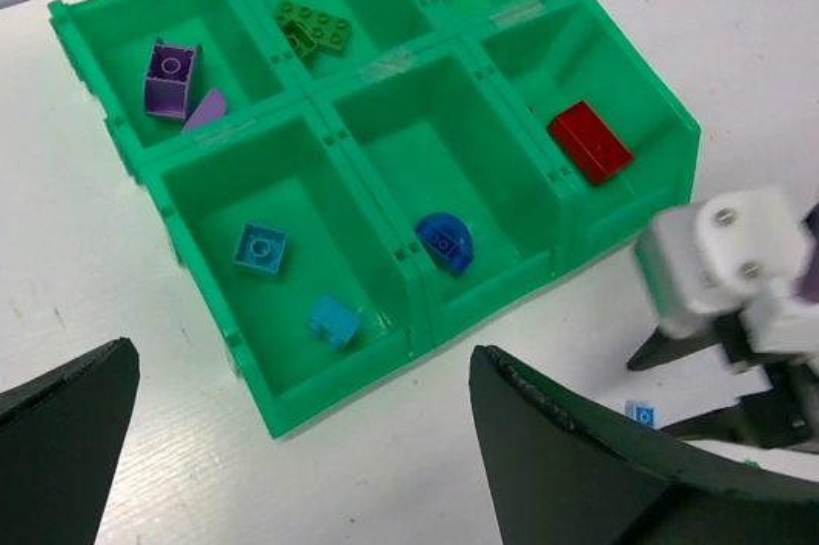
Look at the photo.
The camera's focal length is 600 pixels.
Which is nearer to the fingertips of the gripper, the red brick at (589, 140) or the purple brick at (169, 77)? Tell me briefly. -> The closer one is the purple brick.
Question for the scene: gripper goes 57 centimetres ahead in its facing direction — is the green plate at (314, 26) still beyond it? -> No
